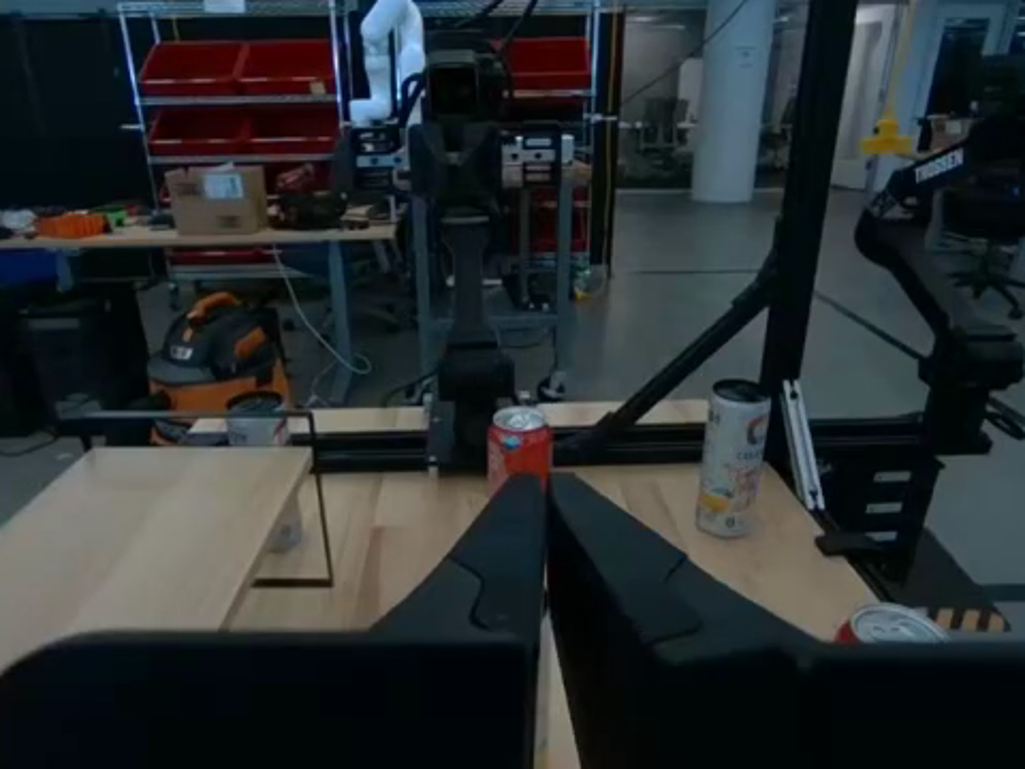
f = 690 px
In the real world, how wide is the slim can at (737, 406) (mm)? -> Close to 54 millimeters.
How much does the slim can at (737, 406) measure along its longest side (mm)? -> around 158 millimeters
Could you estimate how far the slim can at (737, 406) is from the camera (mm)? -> 655 millimeters from the camera.
